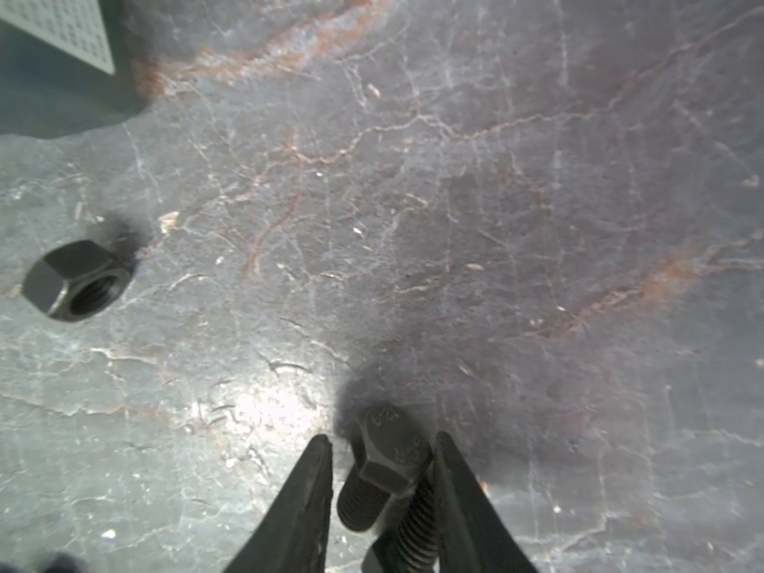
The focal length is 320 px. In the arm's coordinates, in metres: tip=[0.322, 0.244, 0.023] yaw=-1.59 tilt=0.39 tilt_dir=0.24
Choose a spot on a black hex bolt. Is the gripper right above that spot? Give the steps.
Black hex bolt: at (390, 453)
Where the gripper would land: (378, 457)
Gap right in the picture ≈ 0.004 m
Gap up in the picture ≈ 0.004 m
Picture right, in the arm's axes = (cos(yaw), sin(yaw)) = (cos(-1.59), sin(-1.59)) = (-0.019, -1.000)
Picture up, in the arm's axes = (-sin(yaw), cos(yaw)) = (1.000, -0.019)
Move = gap right · picture right + gap up · picture up = 0.004 · (-0.019, -1.000) + 0.004 · (1.000, -0.019) = (0.004, -0.004) m
Target = tip + move = (0.322, 0.244) + (0.004, -0.004) = (0.326, 0.240) m
Length of the move = √(0.004² + (-0.004)²) = 0.006 m
Lined up (within 0.02 m)? 0.006 < 0.02, so yes
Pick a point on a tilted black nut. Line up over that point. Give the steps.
Tilted black nut: at (76, 280)
Where the gripper would land: (378, 457)
Gap right in the picture ≈ -0.082 m
Gap up in the picture ≈ 0.049 m
Picture right, in the arm's axes = (cos(yaw), sin(yaw)) = (cos(-1.59), sin(-1.59)) = (-0.019, -1.000)
Picture up, in the arm's axes = (-sin(yaw), cos(yaw)) = (1.000, -0.019)
Move = gap right · picture right + gap up · picture up = -0.082 · (-0.019, -1.000) + 0.049 · (1.000, -0.019) = (0.051, 0.081) m
Target = tip + move = (0.322, 0.244) + (0.051, 0.081) = (0.373, 0.325) m
Length of the move = √(0.051² + 0.081²) = 0.096 m
Lined up before the move (within 0.02 m)? 0.096 ≥ 0.02, so no
